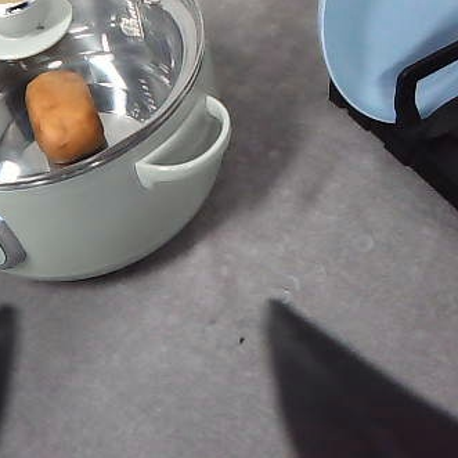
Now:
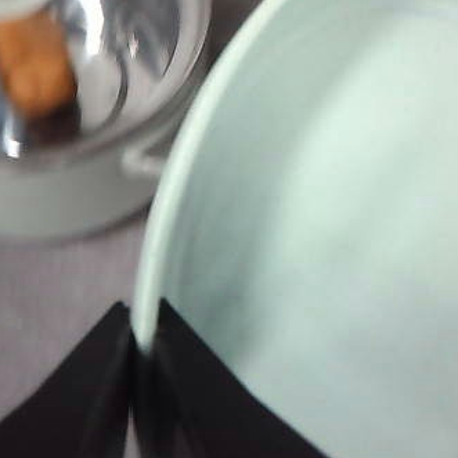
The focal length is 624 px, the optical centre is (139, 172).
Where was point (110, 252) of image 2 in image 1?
[152, 287]
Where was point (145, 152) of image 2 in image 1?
[158, 162]
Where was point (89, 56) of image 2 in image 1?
[117, 117]
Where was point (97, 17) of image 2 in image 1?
[120, 85]
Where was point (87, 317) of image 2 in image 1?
[134, 350]
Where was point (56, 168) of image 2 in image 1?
[73, 178]
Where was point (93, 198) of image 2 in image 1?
[118, 216]
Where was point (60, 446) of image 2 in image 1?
on the gripper
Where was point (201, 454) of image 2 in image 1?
on the gripper
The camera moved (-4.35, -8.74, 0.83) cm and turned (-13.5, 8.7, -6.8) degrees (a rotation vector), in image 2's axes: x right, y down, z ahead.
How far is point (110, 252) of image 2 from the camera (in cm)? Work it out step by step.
Match in image 1: (152, 287)
Lens distortion: small
Without the rotation = (152, 287) rotated by (13.5, -8.7, 6.8) degrees = (52, 134)
Disparity in y = 134 - 252 = -118 px
Pixels from centre = 134 - 172 = -38 px
Depth = (focal length * move down - pixels from centre * move ahead) / disparity = (624 * (-8.74) - (-38) * 0.83) / (-118) = (-5453.76 - (-31.54)) / (-118) = -5422.22 / (-118) = 46.0 cm
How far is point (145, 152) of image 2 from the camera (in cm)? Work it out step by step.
Match in image 1: (158, 162)
Lens distortion: small
Without the rotation = (158, 162) rotated by (13.5, -8.7, 6.8) degrees = (72, 8)
Disparity in y = 8 - 152 = -144 px
Pixels from centre = 8 - 172 = -164 px
Depth = (focal length * move down - pixels from centre * move ahead) / disparity = (624 * (-8.74) - (-164) * 0.83) / (-144) = (-5453.76 - (-136.12)) / (-144) = -5317.64 / (-144) = 36.9 cm
